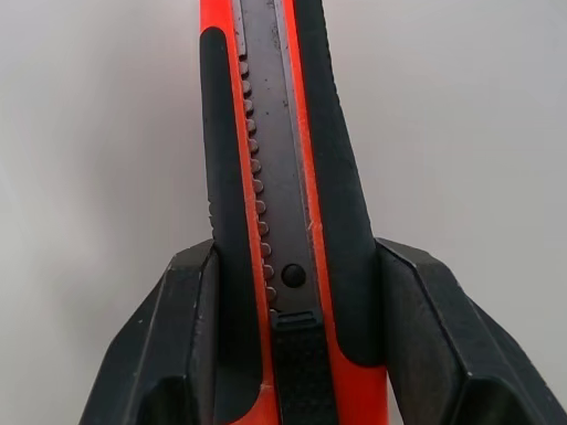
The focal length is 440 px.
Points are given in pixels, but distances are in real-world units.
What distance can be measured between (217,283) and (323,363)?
0.025 metres

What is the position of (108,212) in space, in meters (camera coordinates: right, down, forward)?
(-0.046, 0.000, 0.113)

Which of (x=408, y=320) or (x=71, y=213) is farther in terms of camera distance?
(x=71, y=213)

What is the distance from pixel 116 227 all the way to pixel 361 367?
0.232 feet

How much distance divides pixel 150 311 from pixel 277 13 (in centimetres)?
7.3

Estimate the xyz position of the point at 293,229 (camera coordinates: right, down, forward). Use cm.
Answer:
(0.2, 0.3, 9.0)

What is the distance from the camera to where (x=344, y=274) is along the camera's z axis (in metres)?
0.084

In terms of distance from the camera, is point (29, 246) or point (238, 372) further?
point (29, 246)

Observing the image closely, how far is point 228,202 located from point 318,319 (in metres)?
0.029

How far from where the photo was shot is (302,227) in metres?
0.089

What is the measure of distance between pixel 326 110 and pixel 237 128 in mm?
19

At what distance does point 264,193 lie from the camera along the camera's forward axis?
0.093 meters

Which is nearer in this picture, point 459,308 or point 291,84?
point 459,308

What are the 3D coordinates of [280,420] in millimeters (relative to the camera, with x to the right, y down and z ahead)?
(-1, 39, 80)

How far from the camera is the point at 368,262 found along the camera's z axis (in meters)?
0.086

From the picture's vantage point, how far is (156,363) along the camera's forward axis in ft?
0.194

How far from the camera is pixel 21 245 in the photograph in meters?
0.111

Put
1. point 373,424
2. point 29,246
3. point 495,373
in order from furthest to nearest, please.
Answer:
1. point 29,246
2. point 373,424
3. point 495,373

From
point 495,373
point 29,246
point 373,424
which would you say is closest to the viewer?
point 495,373

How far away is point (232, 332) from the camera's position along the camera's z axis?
3.24 inches

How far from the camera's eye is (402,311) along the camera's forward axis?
75 millimetres

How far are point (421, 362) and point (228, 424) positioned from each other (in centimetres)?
3.7

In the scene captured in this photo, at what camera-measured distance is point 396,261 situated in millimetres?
81
